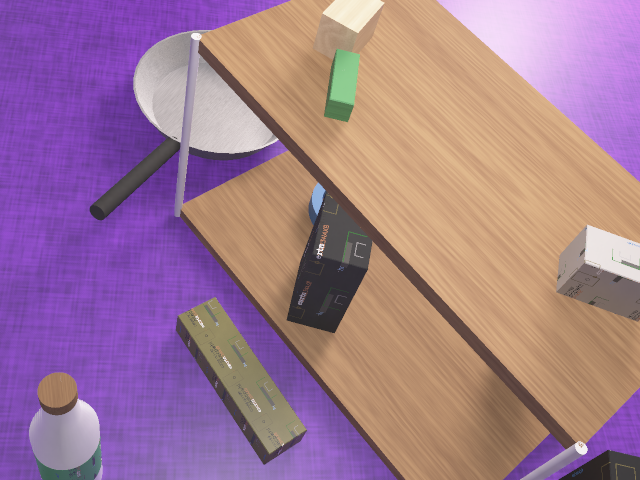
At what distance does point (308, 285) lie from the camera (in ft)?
2.77

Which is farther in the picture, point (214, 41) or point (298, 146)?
point (214, 41)

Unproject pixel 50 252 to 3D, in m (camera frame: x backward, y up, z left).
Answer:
(-0.920, -0.015, 0.331)

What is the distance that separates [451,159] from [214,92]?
1.664 ft

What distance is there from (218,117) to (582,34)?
745 millimetres

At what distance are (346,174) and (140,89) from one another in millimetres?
484

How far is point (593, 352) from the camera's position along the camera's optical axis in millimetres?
636

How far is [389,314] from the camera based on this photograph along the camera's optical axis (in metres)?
0.96

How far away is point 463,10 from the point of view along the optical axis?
136.9 cm

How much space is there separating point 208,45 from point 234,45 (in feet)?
0.09

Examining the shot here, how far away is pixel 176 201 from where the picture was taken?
96.1cm

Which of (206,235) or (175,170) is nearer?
(206,235)

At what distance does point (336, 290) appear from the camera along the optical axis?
84.3 cm

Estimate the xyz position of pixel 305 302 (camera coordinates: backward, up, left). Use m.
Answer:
(-0.876, -0.073, 0.017)

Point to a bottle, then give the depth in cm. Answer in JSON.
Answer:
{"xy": [65, 432], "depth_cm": 63.5}

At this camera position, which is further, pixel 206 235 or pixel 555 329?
pixel 206 235

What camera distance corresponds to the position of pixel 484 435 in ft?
2.93

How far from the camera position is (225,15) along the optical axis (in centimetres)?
122.3
